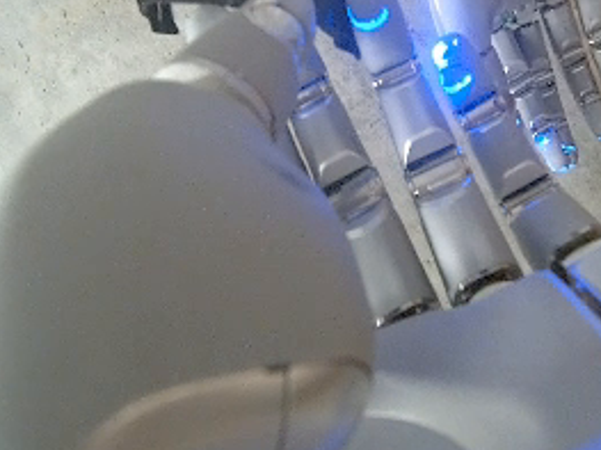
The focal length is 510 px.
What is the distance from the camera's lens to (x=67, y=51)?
0.833 meters

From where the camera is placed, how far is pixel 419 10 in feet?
2.383

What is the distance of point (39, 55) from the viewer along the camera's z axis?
842 millimetres

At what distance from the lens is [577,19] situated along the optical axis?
0.290m

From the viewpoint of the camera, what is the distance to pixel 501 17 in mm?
293
